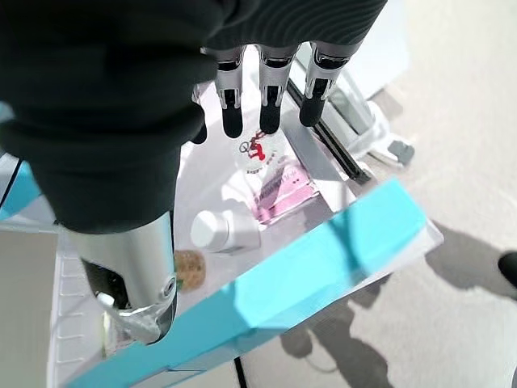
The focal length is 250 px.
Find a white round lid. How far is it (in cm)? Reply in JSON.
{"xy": [208, 230], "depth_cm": 25.0}
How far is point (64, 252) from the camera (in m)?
0.418
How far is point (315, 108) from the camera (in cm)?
14.2
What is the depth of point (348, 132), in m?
0.504
